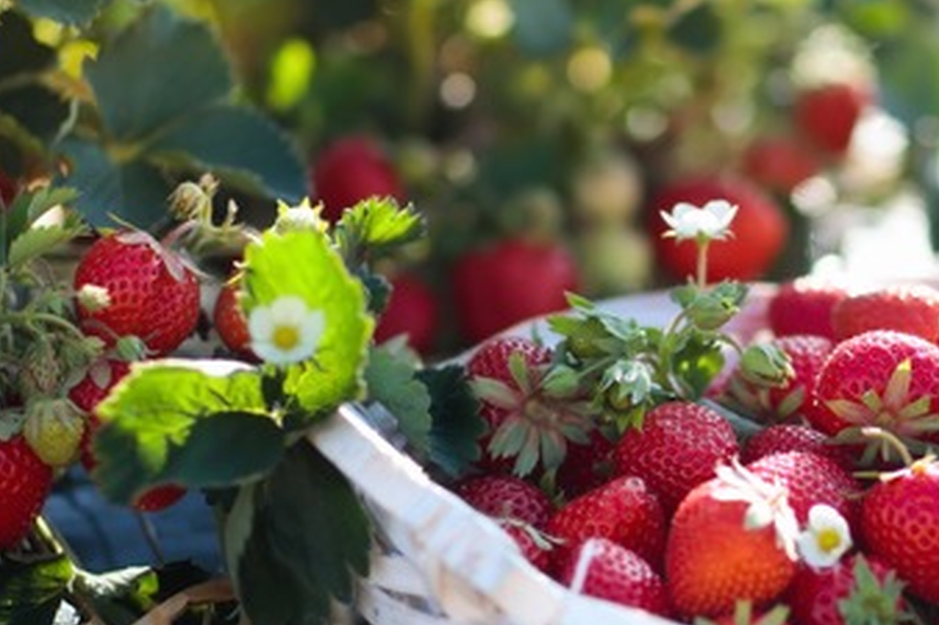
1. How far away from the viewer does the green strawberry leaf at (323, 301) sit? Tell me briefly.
It's about 835 mm away.
